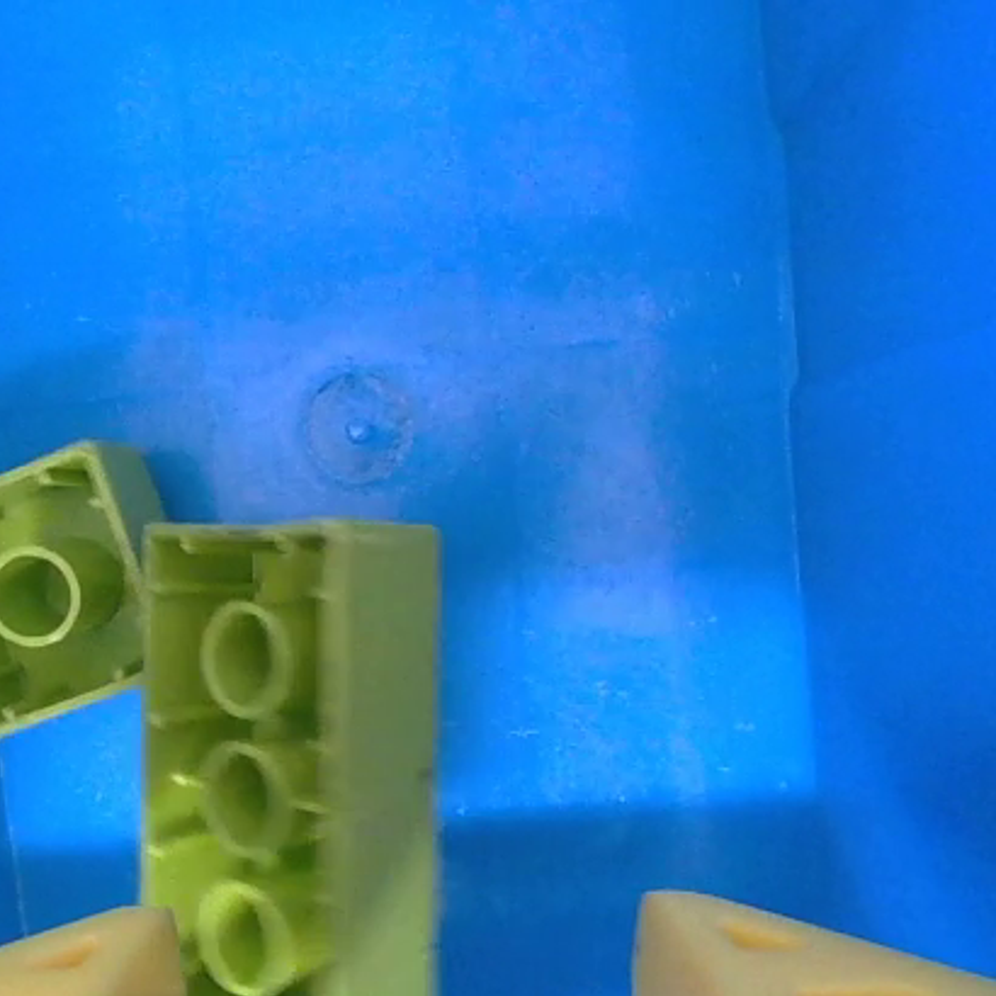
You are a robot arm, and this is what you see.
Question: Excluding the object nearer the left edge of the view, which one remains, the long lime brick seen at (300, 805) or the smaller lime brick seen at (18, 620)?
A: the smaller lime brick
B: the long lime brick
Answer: B

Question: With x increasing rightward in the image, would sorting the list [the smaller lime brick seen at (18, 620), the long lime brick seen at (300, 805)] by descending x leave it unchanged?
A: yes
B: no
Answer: B

